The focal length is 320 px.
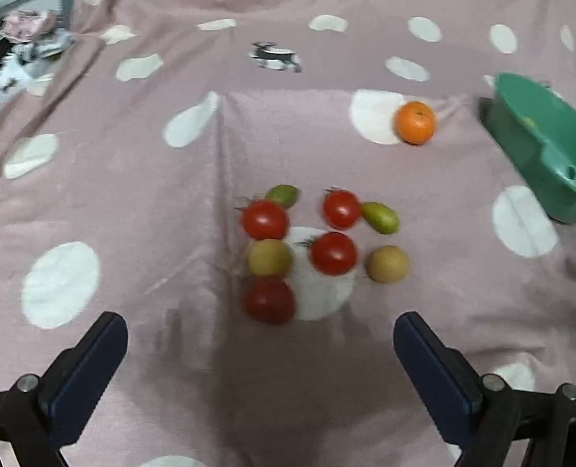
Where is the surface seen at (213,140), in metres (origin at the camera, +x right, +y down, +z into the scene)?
(-0.059, -0.074, 0.241)

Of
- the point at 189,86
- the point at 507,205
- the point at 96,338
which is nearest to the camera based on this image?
the point at 96,338

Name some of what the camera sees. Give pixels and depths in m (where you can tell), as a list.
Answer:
- cloth (160, 176): 0.251 m
- green basin (560, 150)
- orange (414, 122): 0.283 m

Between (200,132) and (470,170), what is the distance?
253 millimetres

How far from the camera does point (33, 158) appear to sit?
0.250 m

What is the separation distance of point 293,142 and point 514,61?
1.985ft

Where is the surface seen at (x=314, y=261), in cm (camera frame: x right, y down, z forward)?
(1.7, 1.8, 20.4)

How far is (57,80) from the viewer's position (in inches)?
12.45

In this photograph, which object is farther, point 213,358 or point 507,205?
point 507,205

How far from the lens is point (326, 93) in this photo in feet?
0.973

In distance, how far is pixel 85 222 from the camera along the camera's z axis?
0.713ft

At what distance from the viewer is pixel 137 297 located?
0.577 ft

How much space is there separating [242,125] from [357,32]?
36.3cm

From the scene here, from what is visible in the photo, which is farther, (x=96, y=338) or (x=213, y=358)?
(x=213, y=358)

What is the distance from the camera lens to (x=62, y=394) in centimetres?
5.6

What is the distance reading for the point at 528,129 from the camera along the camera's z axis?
222mm

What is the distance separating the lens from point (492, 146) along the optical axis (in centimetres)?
27.2

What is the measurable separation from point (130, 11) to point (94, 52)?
0.455 feet
